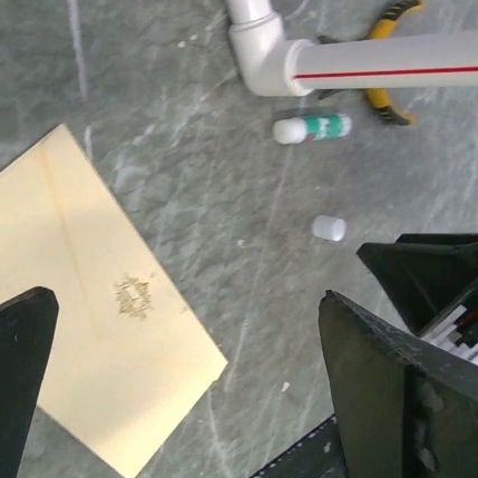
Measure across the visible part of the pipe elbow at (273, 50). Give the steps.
Actual span ≈ 4.7 cm
Edges: (264, 18), (287, 95)
Span in the image = √((287 - 264)² + (95 - 18)²) = 80 px
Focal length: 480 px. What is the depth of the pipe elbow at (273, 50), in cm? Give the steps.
Distance = focal length · actual span / span in the image = 480 · 4.7 / 80 = 28.2 cm
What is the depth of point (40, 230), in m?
0.255
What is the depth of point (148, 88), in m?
0.283
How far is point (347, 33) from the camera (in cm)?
39.7
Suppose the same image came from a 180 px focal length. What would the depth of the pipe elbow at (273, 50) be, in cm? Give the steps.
Distance = focal length · actual span / span in the image = 180 · 4.7 / 80 = 10.6 cm
